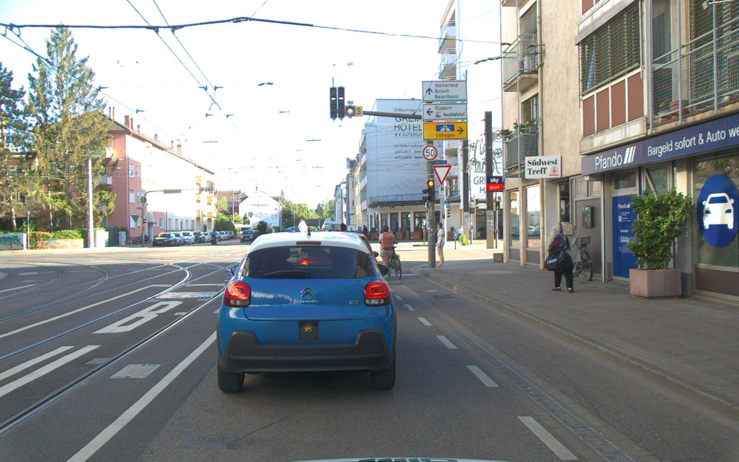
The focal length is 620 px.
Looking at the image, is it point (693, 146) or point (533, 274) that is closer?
point (693, 146)

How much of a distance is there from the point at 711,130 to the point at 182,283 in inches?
533

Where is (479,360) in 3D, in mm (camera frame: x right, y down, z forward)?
(1242, 1524, 7469)

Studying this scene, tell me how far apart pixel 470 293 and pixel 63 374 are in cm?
952

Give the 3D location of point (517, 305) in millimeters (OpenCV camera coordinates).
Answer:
(2578, 1360, 11295)

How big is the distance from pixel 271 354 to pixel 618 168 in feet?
35.3

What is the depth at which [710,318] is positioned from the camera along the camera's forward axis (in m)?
8.88

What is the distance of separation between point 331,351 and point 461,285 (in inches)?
405

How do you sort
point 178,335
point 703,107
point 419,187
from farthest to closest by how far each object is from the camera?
point 419,187 > point 703,107 > point 178,335

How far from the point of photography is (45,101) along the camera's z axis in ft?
194

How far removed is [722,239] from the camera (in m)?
10.8

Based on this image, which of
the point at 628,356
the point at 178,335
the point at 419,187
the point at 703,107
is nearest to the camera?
the point at 628,356

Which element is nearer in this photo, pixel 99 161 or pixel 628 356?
pixel 628 356

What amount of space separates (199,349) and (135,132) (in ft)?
238

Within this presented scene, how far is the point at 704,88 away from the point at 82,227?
61129mm

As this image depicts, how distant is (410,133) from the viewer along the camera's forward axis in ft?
244

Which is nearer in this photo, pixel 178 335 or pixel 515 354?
pixel 515 354

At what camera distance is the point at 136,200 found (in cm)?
7146

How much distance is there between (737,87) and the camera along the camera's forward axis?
30.9ft

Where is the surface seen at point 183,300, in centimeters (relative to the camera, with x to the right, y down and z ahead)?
(-415, 151, 1345)

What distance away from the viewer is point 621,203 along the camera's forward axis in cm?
1440

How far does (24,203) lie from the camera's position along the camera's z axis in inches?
2230

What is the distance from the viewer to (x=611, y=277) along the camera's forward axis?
1477 centimetres
